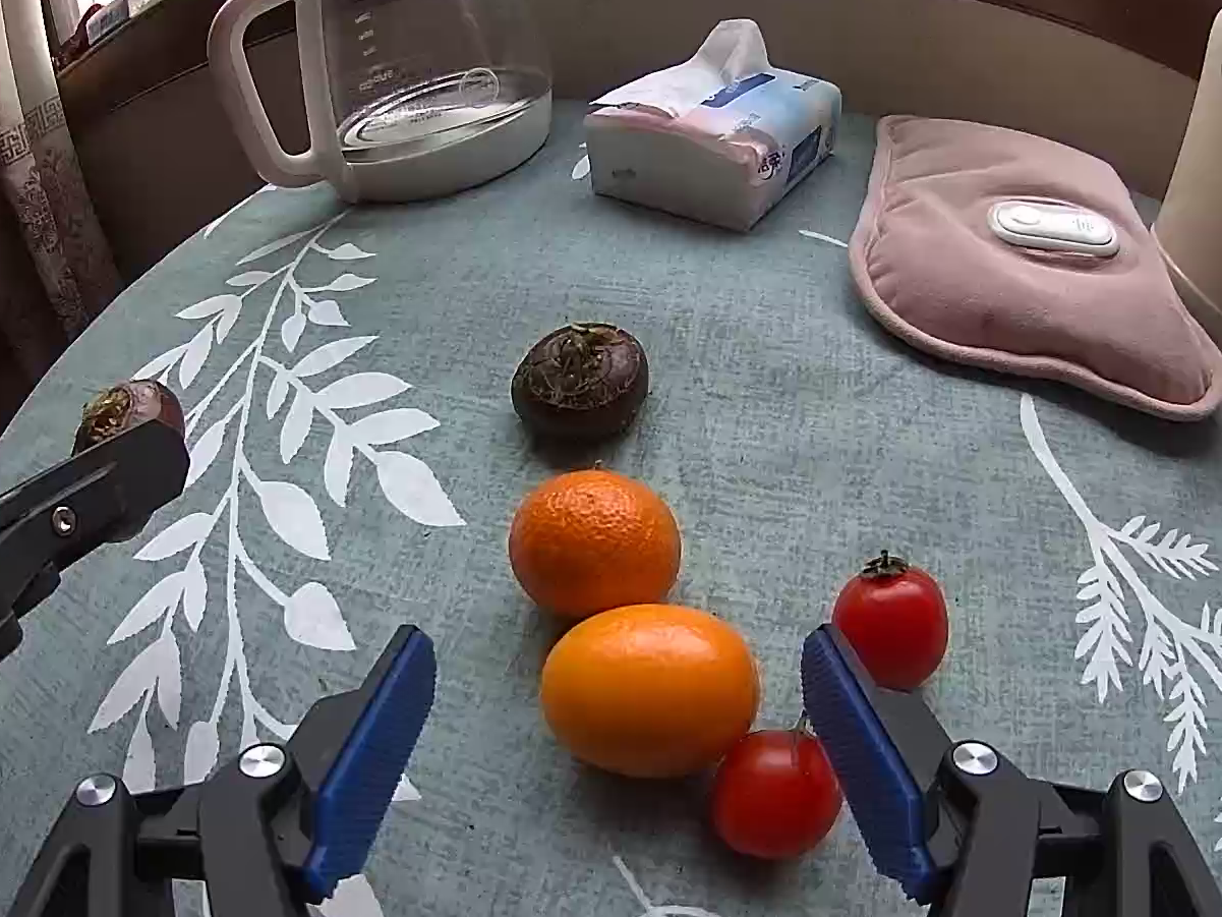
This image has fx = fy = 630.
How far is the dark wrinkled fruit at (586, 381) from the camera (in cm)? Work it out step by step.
True size ≈ 4.2 cm
Edges: (512, 381), (648, 381)
Size in the image = 648 - 512 = 136 px
Depth = focal length · true size / size in the image = 630 · 4.2 / 136 = 19.5 cm
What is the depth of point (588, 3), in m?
0.396
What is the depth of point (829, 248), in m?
0.253
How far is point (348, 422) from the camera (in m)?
0.208
